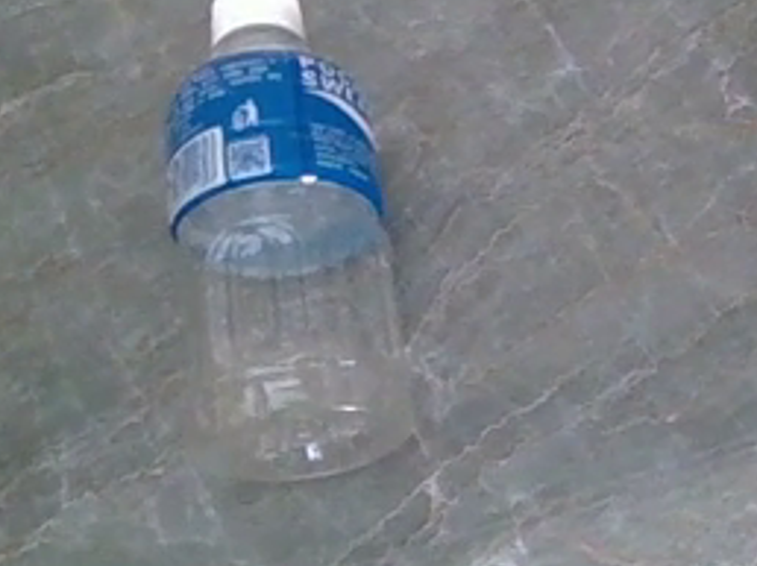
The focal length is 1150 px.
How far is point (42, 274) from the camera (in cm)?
38.9
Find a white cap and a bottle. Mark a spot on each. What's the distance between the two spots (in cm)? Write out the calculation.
White cap: pixel (253, 1), depth ≈ 37.5 cm
Bottle: pixel (271, 156), depth ≈ 32.8 cm
Difference across the image ≈ 5.8 cm
Depth difference = 37.5 − 32.8 = 4.7 cm
Total distance = √(difference across the image² + depth difference²) = √(5.8² + 4.7²) = 7.5 cm
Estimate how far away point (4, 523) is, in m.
0.352
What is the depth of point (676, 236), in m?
0.379
